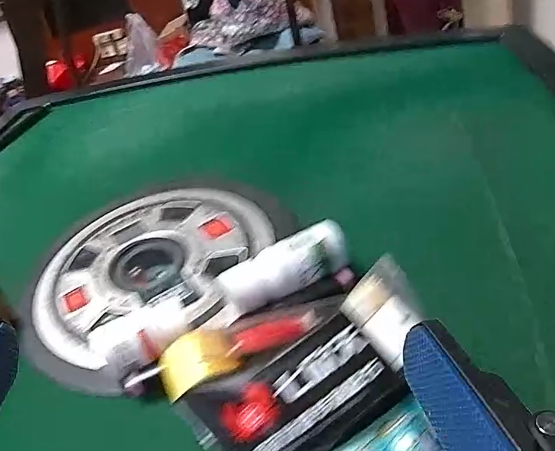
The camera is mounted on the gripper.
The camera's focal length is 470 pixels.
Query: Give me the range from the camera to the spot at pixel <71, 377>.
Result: Approx. 0.270m
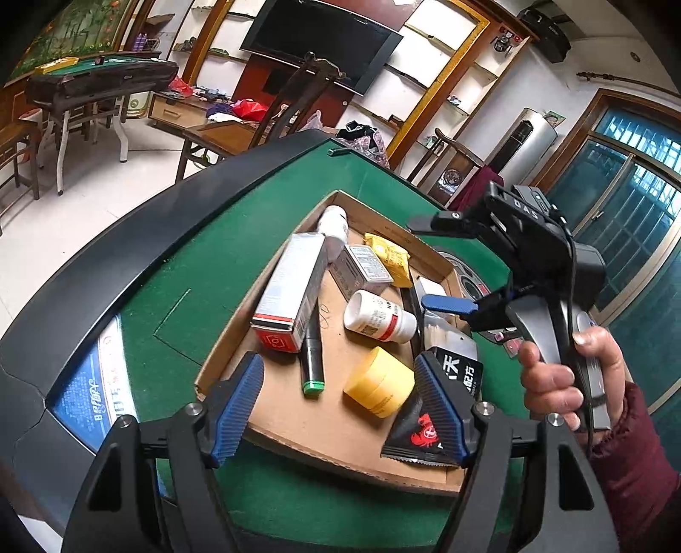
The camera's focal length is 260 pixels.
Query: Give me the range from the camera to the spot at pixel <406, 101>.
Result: Approx. 1.800m
